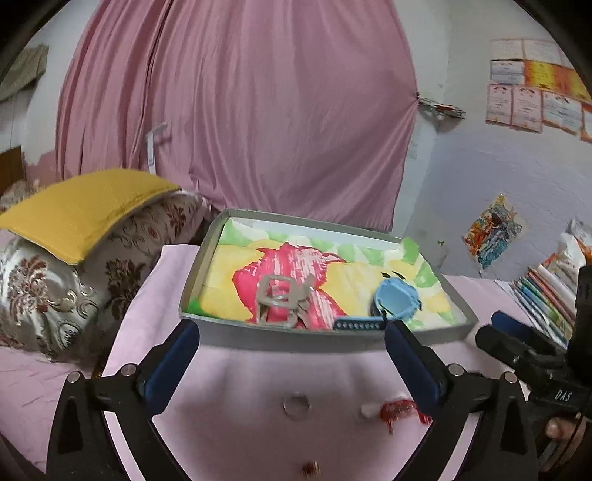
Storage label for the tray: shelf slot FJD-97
<question>Estimate the camera's range to the pink curtain located at x=237, y=104. In cm, please.</question>
<answer>approx. 100.4cm</answer>
<question>Of the spot located at x=394, y=300 and the grey tray located at x=259, y=335, which is a longer way from the camera?</question>
<answer>the spot located at x=394, y=300</answer>
<question>depth from camera for the point at x=242, y=135
In cm, please.</question>
<answer>approx. 110.7cm</answer>
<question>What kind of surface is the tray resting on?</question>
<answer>A flat, pale pink surface</answer>
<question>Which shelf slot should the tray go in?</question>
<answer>FJD-97</answer>
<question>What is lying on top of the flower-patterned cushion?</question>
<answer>A yellow cushion is lying on top of the flower-patterned cushion.</answer>
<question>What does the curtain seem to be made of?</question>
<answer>Fabric</answer>
